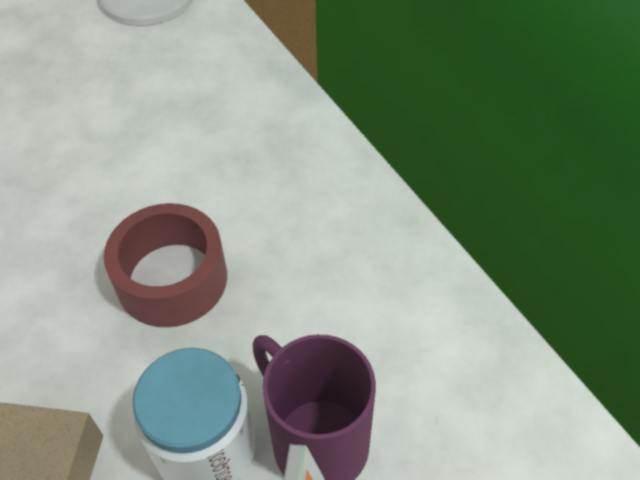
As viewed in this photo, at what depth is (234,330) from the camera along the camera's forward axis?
25.32 inches

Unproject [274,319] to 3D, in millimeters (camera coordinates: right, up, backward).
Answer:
(-40, -69, -649)

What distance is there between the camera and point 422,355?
62.6cm

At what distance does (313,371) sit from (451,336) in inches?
5.65

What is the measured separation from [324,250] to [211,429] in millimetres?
245

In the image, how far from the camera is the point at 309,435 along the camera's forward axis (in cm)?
47.3

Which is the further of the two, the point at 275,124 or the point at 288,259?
the point at 275,124

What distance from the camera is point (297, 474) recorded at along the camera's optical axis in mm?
345

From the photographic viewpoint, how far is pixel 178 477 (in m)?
0.525

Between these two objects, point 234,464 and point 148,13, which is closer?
point 234,464

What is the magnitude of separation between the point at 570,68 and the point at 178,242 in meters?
0.448

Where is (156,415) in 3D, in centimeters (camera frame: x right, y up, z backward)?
(-10.8, -11.6, -49.4)

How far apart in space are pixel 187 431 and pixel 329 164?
348 mm

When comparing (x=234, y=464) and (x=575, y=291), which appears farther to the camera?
(x=575, y=291)

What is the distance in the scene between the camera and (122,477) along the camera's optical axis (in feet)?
1.868

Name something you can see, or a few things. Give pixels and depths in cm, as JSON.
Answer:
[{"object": "mug", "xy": [318, 401], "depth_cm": 59.9}]

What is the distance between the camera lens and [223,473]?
532mm

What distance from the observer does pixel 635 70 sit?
713 millimetres
